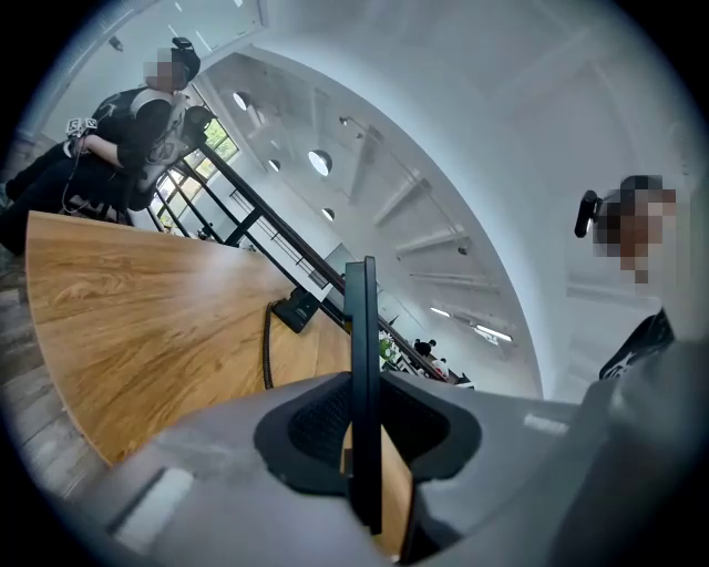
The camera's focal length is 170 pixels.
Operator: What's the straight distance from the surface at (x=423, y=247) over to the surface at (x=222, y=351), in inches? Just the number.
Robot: 193.5
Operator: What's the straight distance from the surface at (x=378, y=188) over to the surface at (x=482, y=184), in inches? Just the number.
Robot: 135.2
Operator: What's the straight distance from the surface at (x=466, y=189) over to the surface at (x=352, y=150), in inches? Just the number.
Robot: 136.7
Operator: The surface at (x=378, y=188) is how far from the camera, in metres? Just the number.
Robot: 4.093
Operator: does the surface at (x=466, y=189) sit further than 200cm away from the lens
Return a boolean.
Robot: false
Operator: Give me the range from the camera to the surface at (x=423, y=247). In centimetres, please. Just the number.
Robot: 451.1
